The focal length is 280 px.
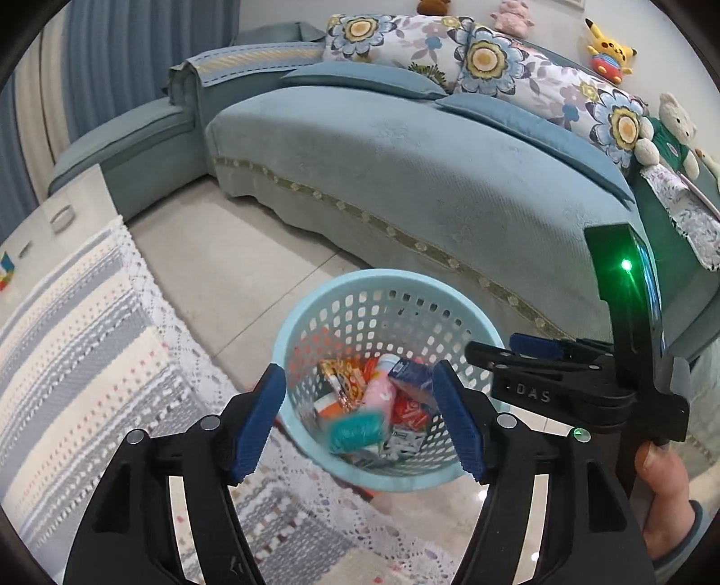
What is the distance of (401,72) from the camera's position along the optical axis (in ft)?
2.42

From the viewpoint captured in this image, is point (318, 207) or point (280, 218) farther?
point (280, 218)

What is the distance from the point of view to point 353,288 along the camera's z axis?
1.181 ft

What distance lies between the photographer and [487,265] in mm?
542

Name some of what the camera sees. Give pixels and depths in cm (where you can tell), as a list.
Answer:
- light blue perforated trash basket (383, 283): 36.8 cm
- striped lace cloth (77, 342)
- blue-green sofa (428, 171): 49.3 cm

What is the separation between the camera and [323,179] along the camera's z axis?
66.6 centimetres

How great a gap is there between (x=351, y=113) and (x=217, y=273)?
0.60 metres

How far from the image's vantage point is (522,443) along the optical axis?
0.06 m

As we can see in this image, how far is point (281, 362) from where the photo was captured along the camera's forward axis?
0.27 metres

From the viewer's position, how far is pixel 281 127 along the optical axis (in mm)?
625

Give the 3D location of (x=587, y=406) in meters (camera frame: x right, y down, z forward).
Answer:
(0.105, 0.050, 0.089)

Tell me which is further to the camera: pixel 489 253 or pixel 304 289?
pixel 304 289

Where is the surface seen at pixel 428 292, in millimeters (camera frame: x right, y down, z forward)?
(91, -7, 366)

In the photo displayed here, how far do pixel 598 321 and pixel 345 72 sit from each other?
109.7cm

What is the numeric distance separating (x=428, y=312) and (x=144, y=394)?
13.96 inches

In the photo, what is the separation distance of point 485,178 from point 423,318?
296 mm

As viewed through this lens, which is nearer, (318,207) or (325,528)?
(325,528)

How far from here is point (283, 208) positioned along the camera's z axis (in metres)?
0.84
